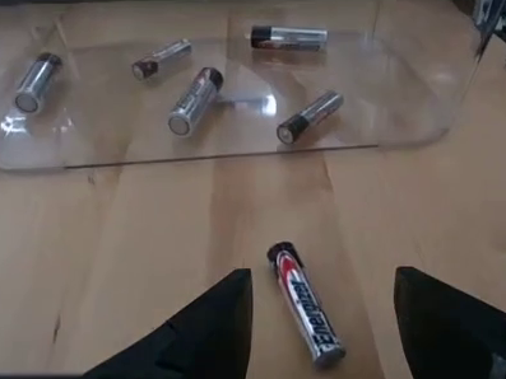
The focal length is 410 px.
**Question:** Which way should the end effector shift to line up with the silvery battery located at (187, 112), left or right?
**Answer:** left

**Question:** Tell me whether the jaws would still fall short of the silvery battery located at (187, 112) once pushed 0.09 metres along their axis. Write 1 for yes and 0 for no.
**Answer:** 1

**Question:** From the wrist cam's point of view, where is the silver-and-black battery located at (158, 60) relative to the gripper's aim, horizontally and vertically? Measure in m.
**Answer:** 0.086 left, 0.059 up

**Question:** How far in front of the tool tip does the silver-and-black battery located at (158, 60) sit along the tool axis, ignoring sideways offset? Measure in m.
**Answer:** 0.178

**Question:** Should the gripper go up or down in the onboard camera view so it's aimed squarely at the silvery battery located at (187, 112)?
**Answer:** up

